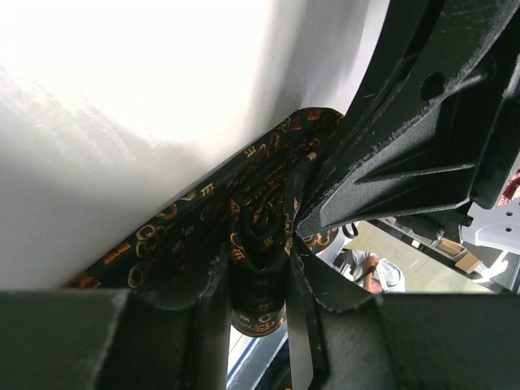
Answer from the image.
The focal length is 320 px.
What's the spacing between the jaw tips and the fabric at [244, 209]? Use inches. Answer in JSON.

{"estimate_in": 1.0}

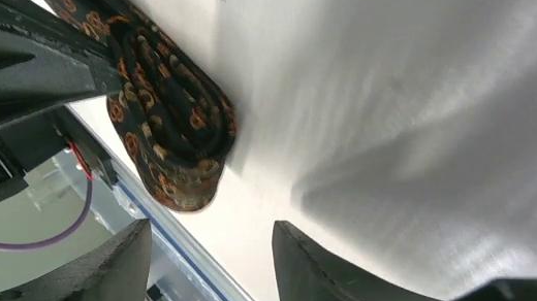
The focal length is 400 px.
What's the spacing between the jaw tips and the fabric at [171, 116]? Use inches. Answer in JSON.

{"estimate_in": 1.6}

